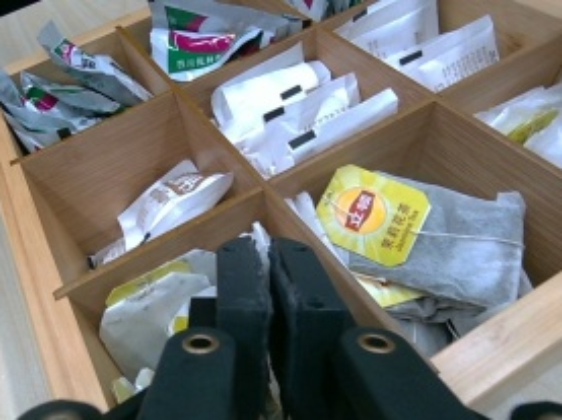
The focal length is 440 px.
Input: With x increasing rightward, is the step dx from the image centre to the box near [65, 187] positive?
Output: no
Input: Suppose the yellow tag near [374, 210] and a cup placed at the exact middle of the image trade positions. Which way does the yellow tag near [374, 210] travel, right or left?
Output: left
